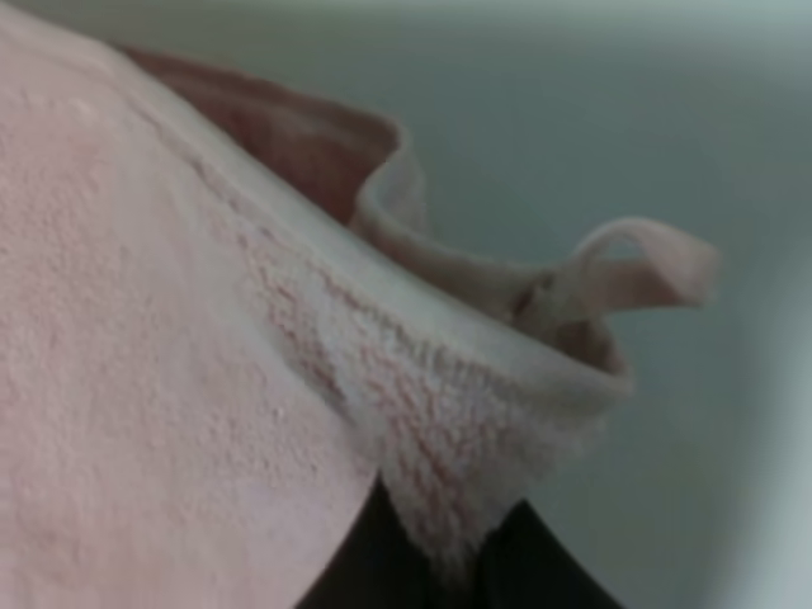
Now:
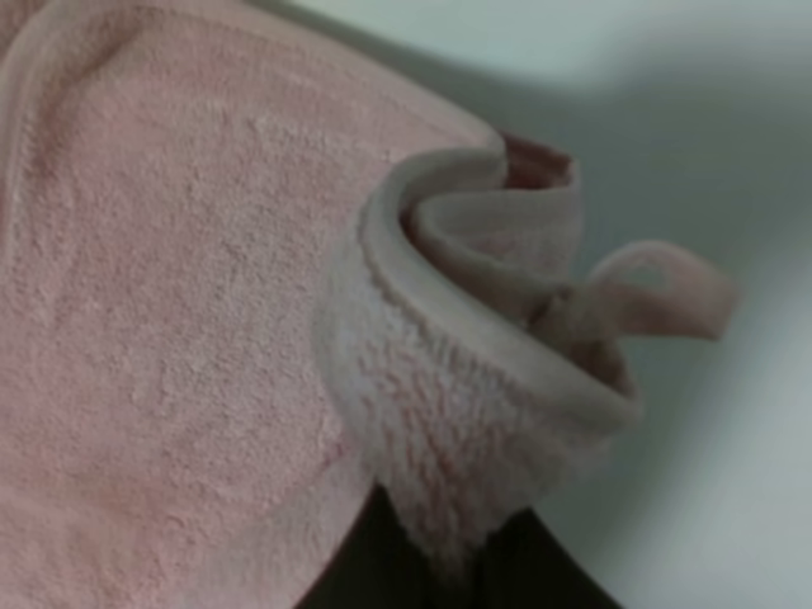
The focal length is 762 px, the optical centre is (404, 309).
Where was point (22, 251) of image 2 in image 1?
out of view
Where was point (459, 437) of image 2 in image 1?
moved
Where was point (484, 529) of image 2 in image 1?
on the gripper
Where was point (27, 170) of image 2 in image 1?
out of view
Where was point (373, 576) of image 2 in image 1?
on the gripper
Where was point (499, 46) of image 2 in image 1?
out of view
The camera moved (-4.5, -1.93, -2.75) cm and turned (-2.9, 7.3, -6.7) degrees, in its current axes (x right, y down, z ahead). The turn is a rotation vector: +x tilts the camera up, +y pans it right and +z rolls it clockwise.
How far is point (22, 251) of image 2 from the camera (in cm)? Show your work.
In image 1: out of view, so can't triangulate
Depth ~ 23.4 cm
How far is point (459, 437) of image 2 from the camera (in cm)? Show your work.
In image 1: it moved, so can't triangulate
Depth ~ 9.7 cm
